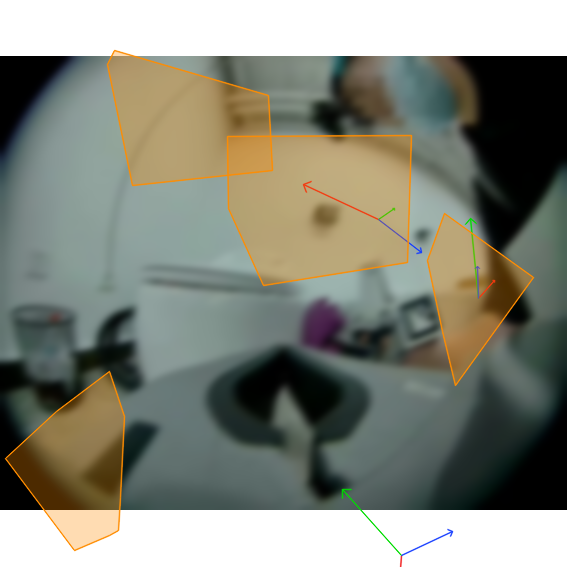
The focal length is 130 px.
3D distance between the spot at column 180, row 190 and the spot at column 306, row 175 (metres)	1.093
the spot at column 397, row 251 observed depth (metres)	0.650
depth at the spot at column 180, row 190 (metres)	0.728
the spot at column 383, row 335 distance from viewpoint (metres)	0.172
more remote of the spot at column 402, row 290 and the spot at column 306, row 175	spot at column 306, row 175
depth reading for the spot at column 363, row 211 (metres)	1.020
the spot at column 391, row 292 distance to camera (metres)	0.538
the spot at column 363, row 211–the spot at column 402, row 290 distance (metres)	0.830
